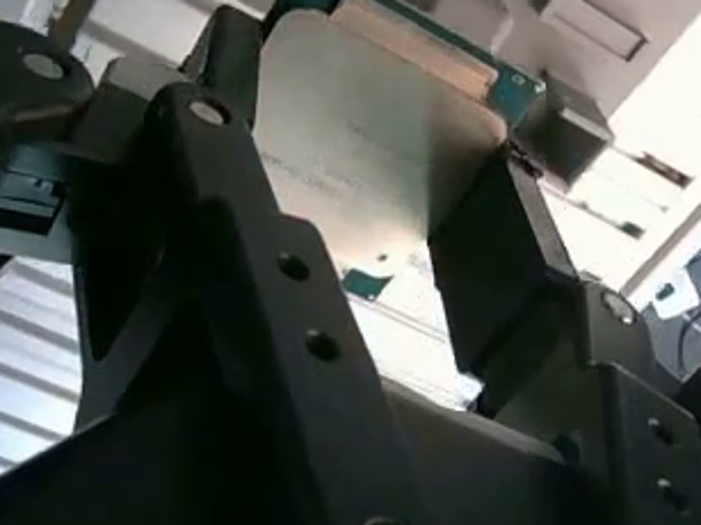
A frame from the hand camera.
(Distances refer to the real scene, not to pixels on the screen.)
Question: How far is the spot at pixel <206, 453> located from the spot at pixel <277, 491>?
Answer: 1.0 cm

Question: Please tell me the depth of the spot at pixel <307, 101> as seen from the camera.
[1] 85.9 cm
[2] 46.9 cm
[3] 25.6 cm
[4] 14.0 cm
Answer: 4

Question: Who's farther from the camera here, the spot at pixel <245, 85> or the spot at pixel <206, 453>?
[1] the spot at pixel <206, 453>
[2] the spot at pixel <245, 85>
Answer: 2

